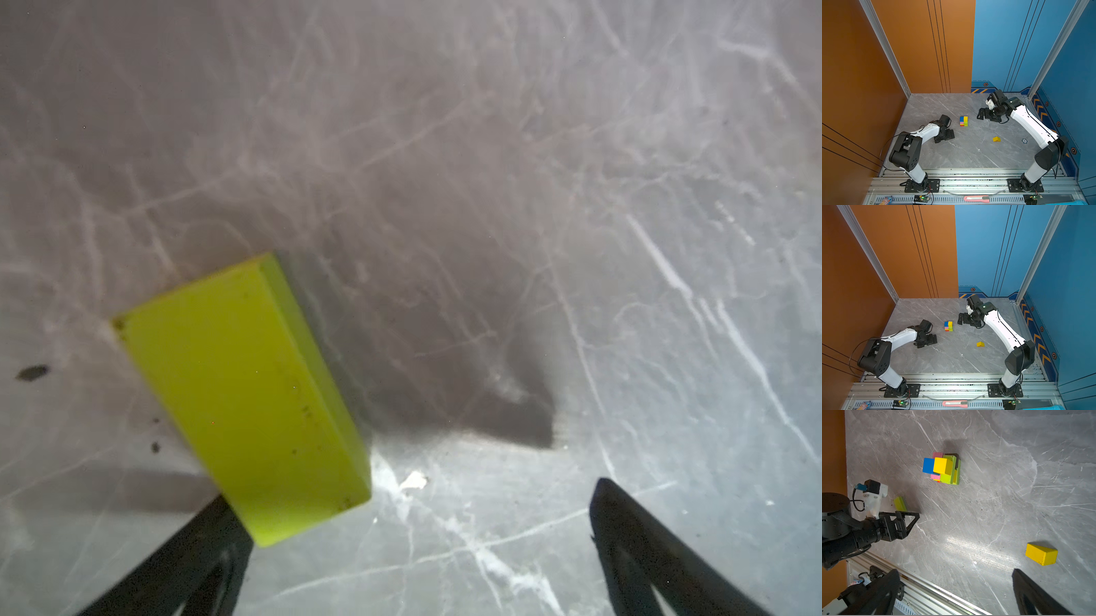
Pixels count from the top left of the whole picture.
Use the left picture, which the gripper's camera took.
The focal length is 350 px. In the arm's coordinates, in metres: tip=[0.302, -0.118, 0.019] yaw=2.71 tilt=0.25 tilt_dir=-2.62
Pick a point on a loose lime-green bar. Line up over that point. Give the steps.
Loose lime-green bar: pixel (248, 394)
Going straight down, the gripper lands at: (417, 476)
Offset right in the picture ≈ -0.038 m
Offset up in the picture ≈ 0.037 m
Picture right, in the arm's axes = (cos(yaw), sin(yaw)) = (cos(2.71), sin(2.71)) = (-0.908, 0.418)
Picture up, in the arm's axes = (-sin(yaw), cos(yaw)) = (-0.418, -0.908)
Move = offset right × picture right + offset up × picture up = -0.038 × (-0.908, 0.418) + 0.037 × (-0.418, -0.908) = (0.019, -0.049) m
New position = tip + move = (0.302, -0.118) + (0.019, -0.049) = (0.321, -0.167) m
Length of the move = √(0.019² + (-0.049)²) = 0.053 m
Lined up to begin with (within 0.02 m)? 0.053 ≥ 0.02, so no
